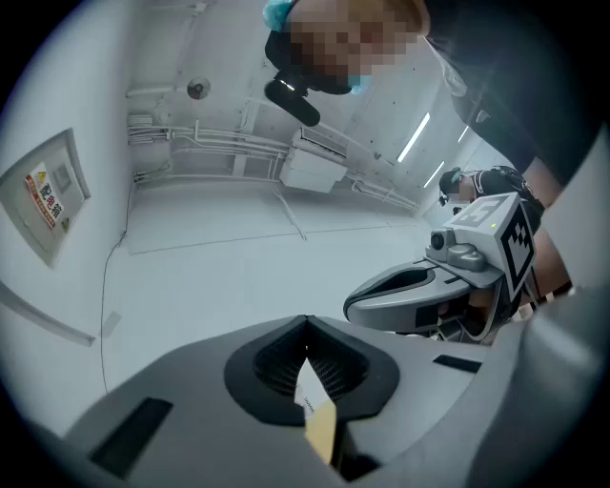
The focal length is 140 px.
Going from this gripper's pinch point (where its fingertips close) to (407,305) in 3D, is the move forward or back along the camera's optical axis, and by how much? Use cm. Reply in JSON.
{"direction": "back", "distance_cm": 2.1}

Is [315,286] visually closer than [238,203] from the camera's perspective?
Yes

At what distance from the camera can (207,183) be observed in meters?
1.56

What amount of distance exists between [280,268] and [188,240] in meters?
0.85

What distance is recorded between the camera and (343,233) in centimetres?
202.7

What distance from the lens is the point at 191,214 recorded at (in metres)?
1.21

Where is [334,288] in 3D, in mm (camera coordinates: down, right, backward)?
(415, 273, -1330)

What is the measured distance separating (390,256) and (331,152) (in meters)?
1.87

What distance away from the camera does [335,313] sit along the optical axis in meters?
1.16

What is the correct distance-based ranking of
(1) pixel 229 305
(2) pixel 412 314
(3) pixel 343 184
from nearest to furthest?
1. (2) pixel 412 314
2. (1) pixel 229 305
3. (3) pixel 343 184

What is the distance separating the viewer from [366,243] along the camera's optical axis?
2121 mm

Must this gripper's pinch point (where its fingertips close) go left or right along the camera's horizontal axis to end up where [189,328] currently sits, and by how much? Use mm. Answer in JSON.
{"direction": "left", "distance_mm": 729}

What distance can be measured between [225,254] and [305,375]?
1094 mm

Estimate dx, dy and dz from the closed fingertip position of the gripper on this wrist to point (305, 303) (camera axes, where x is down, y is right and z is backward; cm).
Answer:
(42.2, -0.9, -100.5)

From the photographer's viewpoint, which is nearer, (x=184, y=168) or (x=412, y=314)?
(x=412, y=314)

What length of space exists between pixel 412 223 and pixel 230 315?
223.79 inches

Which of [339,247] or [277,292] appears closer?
[277,292]

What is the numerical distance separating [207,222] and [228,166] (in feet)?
3.10

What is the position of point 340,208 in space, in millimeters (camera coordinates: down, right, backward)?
(-685, 653, -2585)

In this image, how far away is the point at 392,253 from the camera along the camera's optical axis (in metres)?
2.29

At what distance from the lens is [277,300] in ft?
3.43

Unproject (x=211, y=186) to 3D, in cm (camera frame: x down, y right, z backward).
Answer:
(-75.4, -120.9, -157.6)

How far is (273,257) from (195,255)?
25.88 inches

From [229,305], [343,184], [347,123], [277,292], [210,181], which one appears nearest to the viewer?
[229,305]

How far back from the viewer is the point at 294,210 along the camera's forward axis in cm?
193.1

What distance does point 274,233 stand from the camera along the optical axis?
58.71 inches

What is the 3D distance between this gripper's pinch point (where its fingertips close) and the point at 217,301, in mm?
1025
